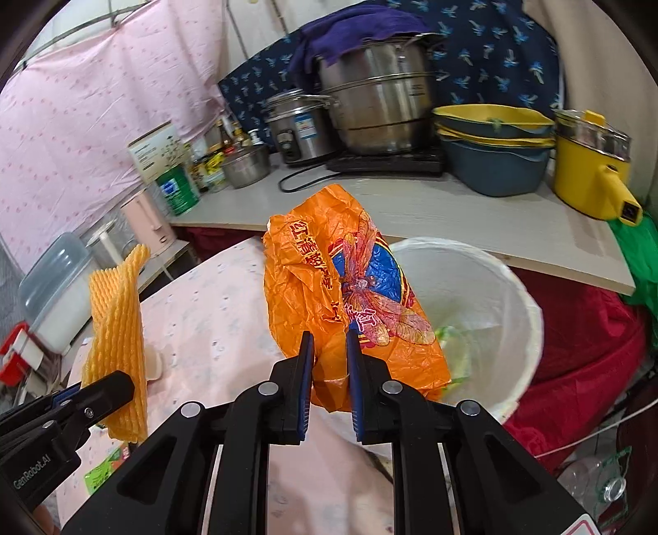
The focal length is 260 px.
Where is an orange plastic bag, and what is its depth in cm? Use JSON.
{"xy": [334, 277], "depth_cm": 14.1}
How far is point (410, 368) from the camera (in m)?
0.118
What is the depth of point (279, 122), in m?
0.670
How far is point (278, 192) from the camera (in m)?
0.633
